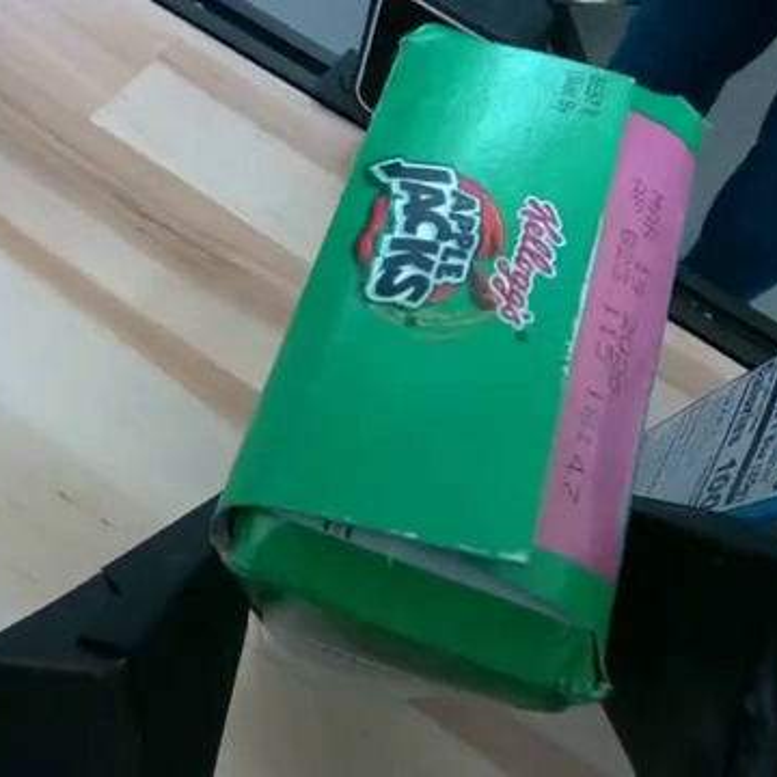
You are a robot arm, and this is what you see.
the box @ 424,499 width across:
3.8 centimetres
